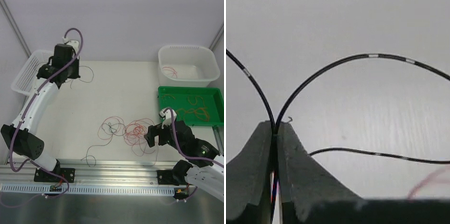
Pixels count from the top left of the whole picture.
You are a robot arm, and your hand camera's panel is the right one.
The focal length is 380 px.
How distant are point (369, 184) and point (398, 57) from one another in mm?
148

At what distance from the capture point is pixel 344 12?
0.432 m

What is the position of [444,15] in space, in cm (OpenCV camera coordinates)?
(12.1, -11.2, 45.0)

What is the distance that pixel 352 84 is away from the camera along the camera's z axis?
0.435 m

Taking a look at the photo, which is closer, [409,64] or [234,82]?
[234,82]

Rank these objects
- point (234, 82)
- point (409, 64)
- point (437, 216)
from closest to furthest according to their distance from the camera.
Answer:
point (437, 216)
point (234, 82)
point (409, 64)

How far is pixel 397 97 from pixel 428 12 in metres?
0.106

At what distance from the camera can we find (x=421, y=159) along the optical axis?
0.447 metres

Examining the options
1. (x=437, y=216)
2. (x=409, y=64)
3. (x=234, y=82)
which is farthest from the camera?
(x=409, y=64)

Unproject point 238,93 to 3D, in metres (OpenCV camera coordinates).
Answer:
(-0.117, -0.021, 0.414)

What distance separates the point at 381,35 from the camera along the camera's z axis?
43.9 cm

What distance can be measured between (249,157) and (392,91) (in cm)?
35.3

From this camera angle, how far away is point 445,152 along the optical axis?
45.2 centimetres

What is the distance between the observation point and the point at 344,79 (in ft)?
1.421

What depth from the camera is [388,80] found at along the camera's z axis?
0.441 metres

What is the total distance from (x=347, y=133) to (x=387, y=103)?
5.7cm

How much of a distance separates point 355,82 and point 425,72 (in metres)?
0.082

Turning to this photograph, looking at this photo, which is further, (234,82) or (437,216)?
(234,82)

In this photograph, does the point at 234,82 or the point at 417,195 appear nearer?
the point at 234,82

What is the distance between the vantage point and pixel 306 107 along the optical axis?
1.400ft

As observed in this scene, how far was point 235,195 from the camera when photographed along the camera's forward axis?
0.075 m

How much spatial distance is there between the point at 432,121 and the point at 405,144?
41mm

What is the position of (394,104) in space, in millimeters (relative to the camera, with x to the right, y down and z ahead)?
(60, -8, 442)
